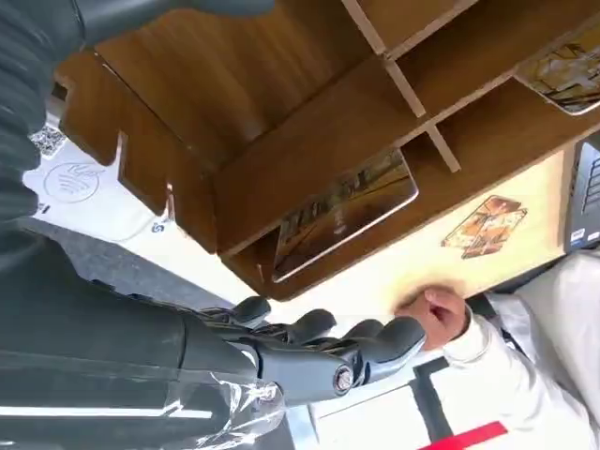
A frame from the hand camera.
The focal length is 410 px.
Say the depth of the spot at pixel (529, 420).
68.0 cm
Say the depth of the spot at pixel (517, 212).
44.4 cm
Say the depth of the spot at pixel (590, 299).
80.1 cm
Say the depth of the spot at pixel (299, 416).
129.3 cm
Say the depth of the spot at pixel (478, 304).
95.5 cm
